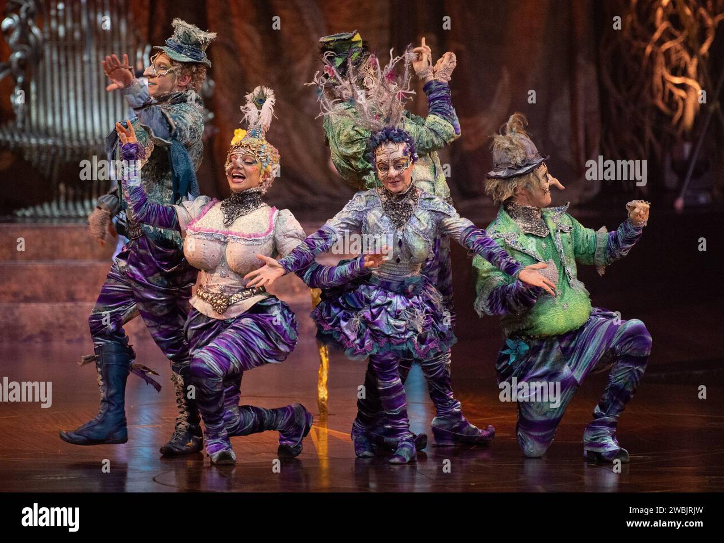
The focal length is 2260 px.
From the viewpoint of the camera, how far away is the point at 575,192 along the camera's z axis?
19.2 metres

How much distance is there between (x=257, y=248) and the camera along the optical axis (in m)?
8.64

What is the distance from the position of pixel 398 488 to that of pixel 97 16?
12313 millimetres

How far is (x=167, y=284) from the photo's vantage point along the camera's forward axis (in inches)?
363

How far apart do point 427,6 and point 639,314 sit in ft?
15.9

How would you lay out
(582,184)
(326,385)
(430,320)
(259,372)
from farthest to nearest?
1. (582,184)
2. (259,372)
3. (326,385)
4. (430,320)

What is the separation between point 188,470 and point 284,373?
533cm

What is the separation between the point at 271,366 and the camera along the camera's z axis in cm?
1434

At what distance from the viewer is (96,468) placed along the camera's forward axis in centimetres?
848

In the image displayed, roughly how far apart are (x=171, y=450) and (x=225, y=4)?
10761 mm

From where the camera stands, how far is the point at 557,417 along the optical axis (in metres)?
8.82

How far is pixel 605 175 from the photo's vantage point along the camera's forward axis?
1561 centimetres

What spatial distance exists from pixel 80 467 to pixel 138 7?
36.9 feet

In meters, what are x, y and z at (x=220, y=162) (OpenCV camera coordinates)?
(-1.24, -0.95, 19.80)

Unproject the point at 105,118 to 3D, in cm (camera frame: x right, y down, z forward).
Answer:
(-224, -133, 1967)

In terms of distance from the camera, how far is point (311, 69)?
784 inches

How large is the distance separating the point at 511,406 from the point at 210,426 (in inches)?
117

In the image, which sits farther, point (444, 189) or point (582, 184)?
point (582, 184)

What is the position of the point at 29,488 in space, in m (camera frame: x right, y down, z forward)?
(-1.14, 0.74, 7.72)

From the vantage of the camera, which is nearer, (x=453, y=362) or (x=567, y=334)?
(x=567, y=334)

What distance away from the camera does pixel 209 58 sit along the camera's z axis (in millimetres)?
19344
